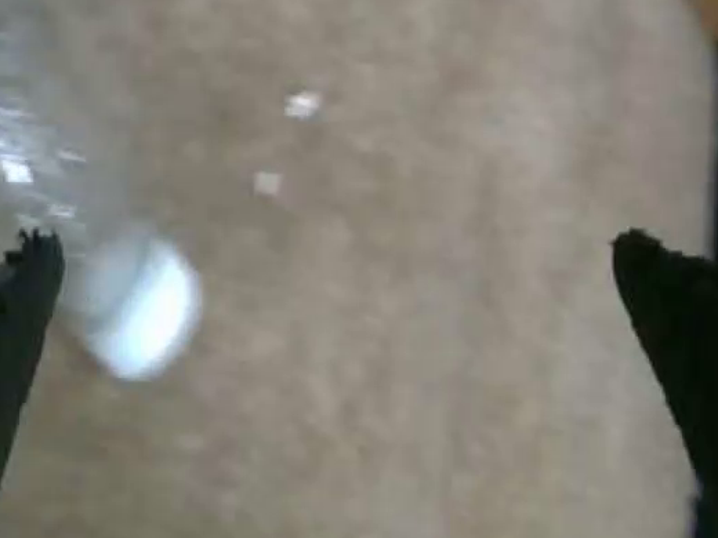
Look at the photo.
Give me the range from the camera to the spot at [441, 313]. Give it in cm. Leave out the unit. 30.4
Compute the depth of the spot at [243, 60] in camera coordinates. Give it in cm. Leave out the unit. 22.5
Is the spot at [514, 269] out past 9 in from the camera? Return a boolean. True
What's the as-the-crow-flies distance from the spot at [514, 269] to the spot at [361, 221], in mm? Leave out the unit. 111
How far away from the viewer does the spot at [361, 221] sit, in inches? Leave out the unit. 10.5
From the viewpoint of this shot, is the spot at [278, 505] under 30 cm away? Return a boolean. True
